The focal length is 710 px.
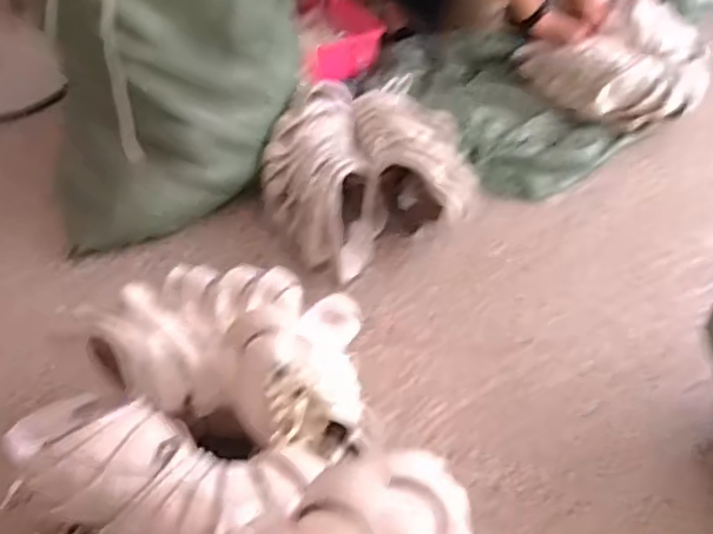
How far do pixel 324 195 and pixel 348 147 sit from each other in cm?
13.9

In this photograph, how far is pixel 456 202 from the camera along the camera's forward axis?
1.261m

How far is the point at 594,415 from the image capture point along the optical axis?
1.093 metres

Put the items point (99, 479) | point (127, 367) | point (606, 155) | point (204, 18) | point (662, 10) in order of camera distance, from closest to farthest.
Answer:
point (99, 479), point (127, 367), point (204, 18), point (606, 155), point (662, 10)

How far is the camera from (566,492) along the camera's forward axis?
995mm

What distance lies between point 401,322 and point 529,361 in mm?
223

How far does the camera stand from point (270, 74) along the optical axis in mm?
1291

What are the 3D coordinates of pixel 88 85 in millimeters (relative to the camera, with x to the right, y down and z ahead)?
(-435, -295, 1174)

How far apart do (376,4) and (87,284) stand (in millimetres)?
1195

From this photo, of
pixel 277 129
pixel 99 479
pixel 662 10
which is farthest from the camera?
pixel 662 10

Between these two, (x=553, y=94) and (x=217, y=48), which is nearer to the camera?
(x=217, y=48)

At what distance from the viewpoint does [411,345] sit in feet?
3.872

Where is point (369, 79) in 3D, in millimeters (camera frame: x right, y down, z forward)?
(31, -439, 1687)

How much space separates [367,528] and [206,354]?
1.655ft

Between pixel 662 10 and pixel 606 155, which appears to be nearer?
pixel 606 155

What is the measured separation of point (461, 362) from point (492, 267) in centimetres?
22.4

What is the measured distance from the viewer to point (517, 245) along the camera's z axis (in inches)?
53.02

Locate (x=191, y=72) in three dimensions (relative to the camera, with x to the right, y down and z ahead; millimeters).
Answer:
(-267, -315, 1169)

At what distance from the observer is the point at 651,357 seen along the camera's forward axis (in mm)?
1171

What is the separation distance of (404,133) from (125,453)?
2.720ft

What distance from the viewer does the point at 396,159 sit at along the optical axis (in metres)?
1.323

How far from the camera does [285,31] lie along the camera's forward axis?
129.7 centimetres

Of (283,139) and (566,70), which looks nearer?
(283,139)
